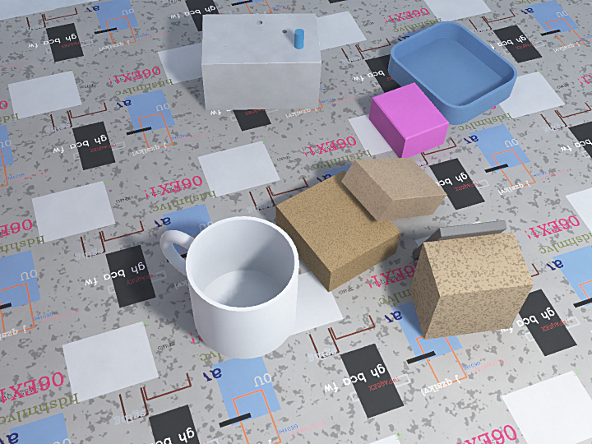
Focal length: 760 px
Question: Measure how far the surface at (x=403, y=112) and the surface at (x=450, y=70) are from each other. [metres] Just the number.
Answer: 0.11

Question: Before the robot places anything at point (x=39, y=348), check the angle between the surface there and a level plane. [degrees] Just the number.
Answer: 0

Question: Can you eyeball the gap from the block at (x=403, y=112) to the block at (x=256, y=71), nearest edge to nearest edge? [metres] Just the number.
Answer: 0.05

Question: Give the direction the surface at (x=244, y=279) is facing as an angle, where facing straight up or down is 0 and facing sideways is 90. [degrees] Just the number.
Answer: 0

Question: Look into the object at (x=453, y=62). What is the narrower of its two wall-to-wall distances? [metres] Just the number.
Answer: 0.09

